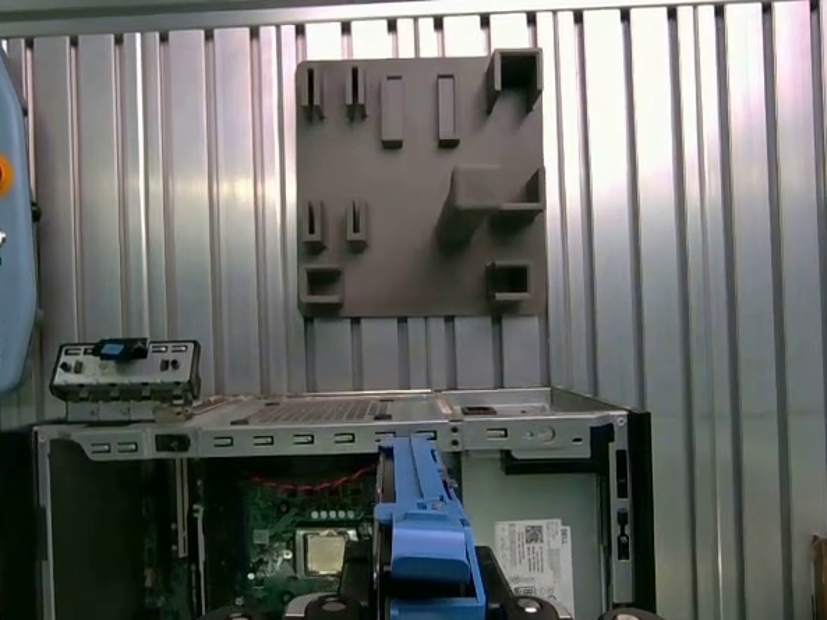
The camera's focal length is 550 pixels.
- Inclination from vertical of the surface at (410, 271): 88°
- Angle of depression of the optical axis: 86°
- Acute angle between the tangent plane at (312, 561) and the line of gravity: 84°
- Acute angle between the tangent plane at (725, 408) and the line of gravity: 90°
